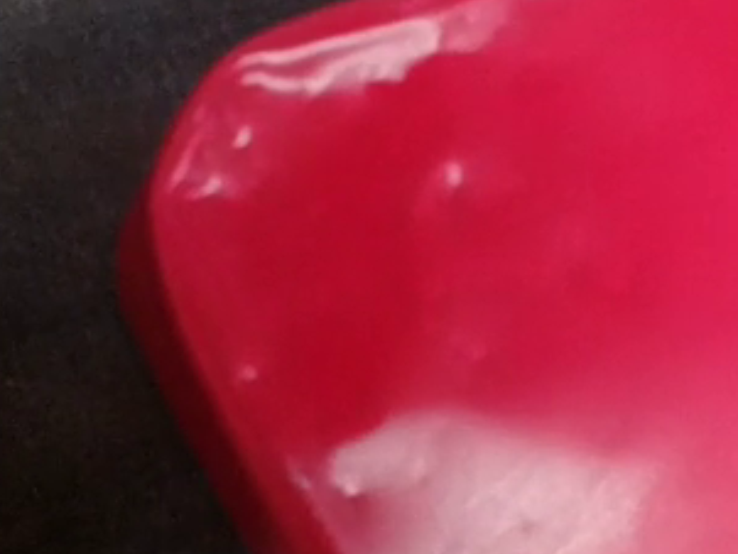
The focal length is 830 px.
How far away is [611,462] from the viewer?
0.312 feet

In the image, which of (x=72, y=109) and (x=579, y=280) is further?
(x=72, y=109)

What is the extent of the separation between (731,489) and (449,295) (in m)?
0.049

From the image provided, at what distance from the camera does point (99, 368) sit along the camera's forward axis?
0.136 metres

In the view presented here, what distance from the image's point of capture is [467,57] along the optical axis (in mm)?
92

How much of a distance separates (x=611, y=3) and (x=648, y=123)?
1.6cm

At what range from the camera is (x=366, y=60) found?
8.8 cm

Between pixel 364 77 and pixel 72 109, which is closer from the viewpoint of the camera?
pixel 364 77

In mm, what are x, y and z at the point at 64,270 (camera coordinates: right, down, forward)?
(-52, -2, 135)

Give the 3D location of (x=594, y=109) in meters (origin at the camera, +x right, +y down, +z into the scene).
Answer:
(0.027, -0.021, 0.097)

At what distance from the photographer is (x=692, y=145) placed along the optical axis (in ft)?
0.335

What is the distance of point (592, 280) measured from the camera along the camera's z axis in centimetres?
9.6

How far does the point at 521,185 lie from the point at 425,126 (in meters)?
0.013

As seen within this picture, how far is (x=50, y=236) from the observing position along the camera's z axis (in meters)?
0.135

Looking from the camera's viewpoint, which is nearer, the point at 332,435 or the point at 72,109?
the point at 332,435

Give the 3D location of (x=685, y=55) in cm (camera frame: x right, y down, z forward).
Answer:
(4.1, -3.1, 10.3)

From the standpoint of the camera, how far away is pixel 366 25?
3.50 inches

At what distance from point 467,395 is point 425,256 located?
0.052ft

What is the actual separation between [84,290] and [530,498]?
0.276 feet

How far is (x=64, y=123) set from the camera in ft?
0.450

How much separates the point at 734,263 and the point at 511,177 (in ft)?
0.117
